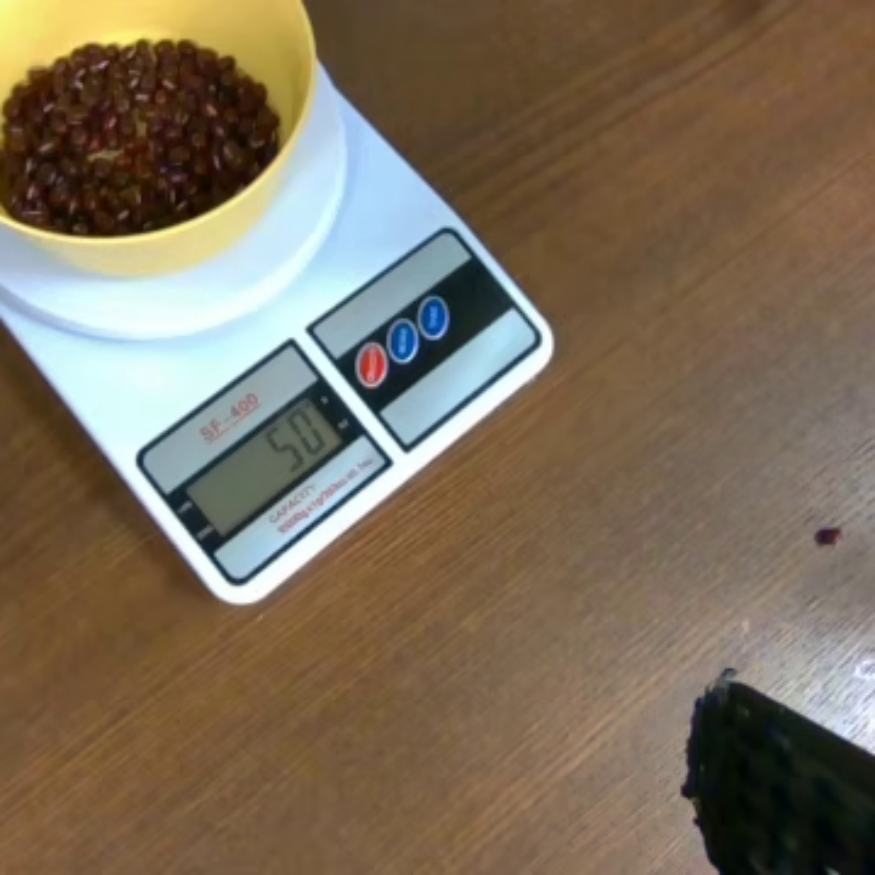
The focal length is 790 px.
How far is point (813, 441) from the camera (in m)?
0.298
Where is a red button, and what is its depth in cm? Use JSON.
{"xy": [370, 356], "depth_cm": 27.8}
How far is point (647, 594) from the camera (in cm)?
27.9
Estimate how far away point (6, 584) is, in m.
0.269
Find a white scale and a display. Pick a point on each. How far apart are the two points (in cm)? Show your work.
White scale: at (273, 375), depth ≈ 27.2 cm
Display: at (278, 458), depth ≈ 26.8 cm
Difference in the image plane ≈ 2.8 cm
Depth difference = 27.2 − 26.8 = 0.4 cm
Straight-line distance = √(difference in the image plane² + depth difference²) = √(2.8² + 0.4²) = 2.8 cm
